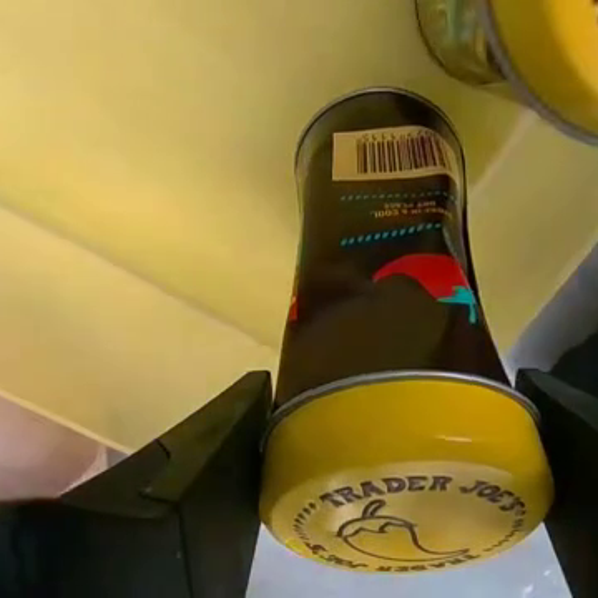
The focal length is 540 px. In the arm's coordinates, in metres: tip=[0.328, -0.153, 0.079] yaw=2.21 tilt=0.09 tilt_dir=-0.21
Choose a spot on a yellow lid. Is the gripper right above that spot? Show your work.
Yellow lid: pixel (406, 452)
Spot straight below the gripper: (400, 394)
Gap right in the image ≈ -0.001 m
Gap up in the image ≈ 0.014 m, ignoring height (the point only appears below the landing spot because of the viewpoint)
Image right, in the arm's axes = (cos(yaw), sin(yaw)) = (cos(2.21), sin(2.21)) = (-0.597, 0.803)
Image up, in the arm's axes = (-sin(yaw), cos(yaw)) = (-0.803, -0.597)
Move = gap right · image right + gap up · image up = -0.001 · (-0.597, 0.803) + 0.014 · (-0.803, -0.597) = (-0.011, -0.009) m
Goal = tip + move = (0.328, -0.153) + (-0.011, -0.009) = (0.317, -0.162) m
Distance to move = √((-0.011)² + (-0.009)²) = 0.014 m
Lined up (within 0.02 m)? 0.014 < 0.02, so yes
